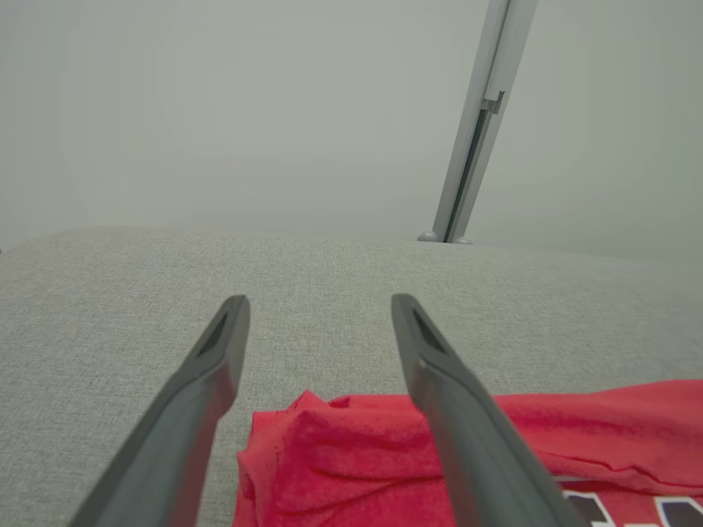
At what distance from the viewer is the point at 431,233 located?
2.453 feet

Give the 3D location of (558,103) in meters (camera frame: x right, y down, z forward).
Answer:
(0.345, -0.267, 0.617)

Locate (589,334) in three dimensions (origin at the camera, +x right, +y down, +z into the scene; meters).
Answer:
(0.183, 0.055, 0.278)

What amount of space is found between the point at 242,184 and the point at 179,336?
1.647 feet

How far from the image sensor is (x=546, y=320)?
0.290m

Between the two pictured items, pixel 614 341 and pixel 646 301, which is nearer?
pixel 614 341

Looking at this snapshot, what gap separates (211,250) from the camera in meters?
0.345

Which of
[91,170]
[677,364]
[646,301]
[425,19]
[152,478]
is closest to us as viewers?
[152,478]

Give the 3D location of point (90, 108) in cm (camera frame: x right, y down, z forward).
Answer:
(-46.0, -27.5, 60.4)

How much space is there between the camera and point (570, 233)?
0.733 metres

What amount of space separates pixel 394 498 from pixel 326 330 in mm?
116

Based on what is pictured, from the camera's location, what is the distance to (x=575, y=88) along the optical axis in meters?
0.605

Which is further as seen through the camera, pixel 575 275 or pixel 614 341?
pixel 575 275

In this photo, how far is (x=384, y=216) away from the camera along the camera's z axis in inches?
28.55

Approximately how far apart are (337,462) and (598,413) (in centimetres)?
13.9

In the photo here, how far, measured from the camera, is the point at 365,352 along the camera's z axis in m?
0.236

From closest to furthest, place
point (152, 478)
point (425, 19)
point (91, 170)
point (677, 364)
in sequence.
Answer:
point (152, 478) < point (677, 364) < point (425, 19) < point (91, 170)

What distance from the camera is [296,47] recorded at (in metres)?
0.577

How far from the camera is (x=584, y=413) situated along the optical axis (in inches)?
7.38

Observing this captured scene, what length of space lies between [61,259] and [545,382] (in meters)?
0.414

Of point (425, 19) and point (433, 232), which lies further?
point (433, 232)

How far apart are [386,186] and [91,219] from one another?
1.996 ft

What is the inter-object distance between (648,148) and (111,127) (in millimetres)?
959
